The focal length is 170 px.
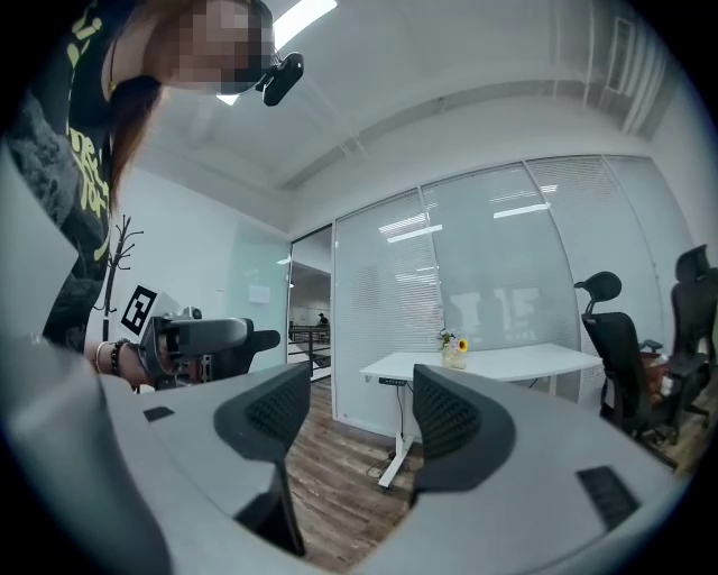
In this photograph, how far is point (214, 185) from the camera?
160.8 centimetres

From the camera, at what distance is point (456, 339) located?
91.4cm

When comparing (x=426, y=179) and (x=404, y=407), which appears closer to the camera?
(x=404, y=407)

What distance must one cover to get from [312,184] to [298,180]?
1.168ft

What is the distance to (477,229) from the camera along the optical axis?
3.945 feet

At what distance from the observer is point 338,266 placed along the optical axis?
1.891 metres

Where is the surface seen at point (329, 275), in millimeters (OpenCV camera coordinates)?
(-401, -110, 2144)

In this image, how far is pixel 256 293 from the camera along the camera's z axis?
74.21 inches

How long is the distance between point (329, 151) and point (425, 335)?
8.660ft

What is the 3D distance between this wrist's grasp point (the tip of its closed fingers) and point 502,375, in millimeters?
792

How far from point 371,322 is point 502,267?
3.876 ft

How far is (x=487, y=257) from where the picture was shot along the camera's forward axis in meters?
1.132

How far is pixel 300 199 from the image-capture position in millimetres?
2626

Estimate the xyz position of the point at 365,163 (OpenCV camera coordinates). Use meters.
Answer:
(0.063, -1.644, 2.012)

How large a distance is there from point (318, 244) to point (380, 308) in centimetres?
135.0

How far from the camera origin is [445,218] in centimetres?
136.5

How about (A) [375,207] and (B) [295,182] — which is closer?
(A) [375,207]

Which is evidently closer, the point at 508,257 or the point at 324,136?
the point at 508,257

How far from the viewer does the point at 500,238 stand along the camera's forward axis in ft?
3.573

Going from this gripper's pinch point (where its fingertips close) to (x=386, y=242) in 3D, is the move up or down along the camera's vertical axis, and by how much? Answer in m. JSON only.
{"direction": "up", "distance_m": 0.475}

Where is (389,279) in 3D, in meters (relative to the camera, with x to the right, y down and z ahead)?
(0.271, -0.048, 1.540)

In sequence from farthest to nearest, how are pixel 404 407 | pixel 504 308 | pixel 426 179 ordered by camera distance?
pixel 426 179 → pixel 504 308 → pixel 404 407

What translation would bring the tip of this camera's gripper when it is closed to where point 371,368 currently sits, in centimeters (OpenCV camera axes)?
(7.1, 42.3, 78.2)

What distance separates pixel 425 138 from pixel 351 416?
3.198 m

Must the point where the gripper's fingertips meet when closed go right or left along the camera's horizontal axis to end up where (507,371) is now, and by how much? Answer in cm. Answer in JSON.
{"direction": "right", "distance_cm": 65.5}

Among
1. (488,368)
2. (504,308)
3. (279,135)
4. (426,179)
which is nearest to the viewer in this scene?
(488,368)

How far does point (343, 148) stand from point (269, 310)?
94.61 inches
